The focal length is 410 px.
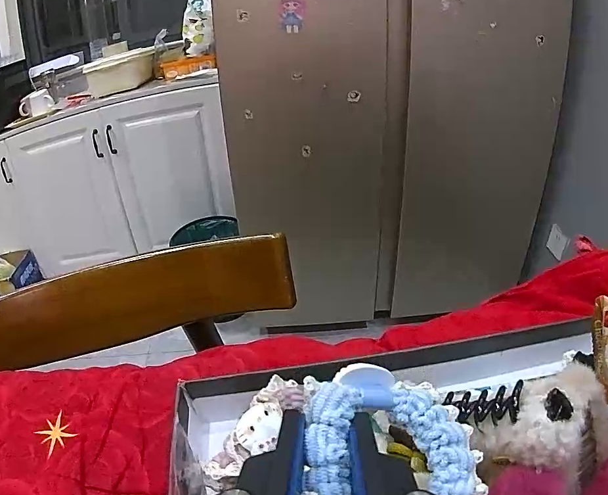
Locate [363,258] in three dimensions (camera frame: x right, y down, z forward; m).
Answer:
(0.173, 0.029, 1.171)

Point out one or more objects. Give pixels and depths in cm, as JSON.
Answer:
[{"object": "grey-rimmed shallow box", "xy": [463, 357], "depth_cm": 22.2}, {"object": "red quilted desk cover", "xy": [69, 440], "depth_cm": 20.8}, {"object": "light-blue crocheted scrunchie", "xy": [331, 453], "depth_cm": 10.0}]

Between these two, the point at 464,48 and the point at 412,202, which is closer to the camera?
the point at 464,48

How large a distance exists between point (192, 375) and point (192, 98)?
121.2 cm

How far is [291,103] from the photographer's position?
3.000 feet

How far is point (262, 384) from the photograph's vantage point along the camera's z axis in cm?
21.1

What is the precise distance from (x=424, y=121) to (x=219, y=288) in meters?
0.771

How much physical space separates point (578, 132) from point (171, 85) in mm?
1277

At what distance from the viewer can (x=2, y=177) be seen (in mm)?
1284

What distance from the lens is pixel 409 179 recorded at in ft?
3.393

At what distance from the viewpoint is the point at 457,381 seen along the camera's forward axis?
8.79 inches

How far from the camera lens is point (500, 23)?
0.802 m

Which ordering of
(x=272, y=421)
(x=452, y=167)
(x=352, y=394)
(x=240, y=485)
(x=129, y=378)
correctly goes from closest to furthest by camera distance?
(x=240, y=485), (x=352, y=394), (x=272, y=421), (x=129, y=378), (x=452, y=167)

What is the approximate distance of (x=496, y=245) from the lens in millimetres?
1160

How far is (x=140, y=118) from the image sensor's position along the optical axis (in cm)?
127.9

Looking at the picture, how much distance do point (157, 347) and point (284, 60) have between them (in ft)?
3.316

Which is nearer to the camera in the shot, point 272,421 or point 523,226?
point 272,421

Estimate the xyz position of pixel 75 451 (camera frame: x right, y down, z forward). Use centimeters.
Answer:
(-14.8, 12.1, 20.2)
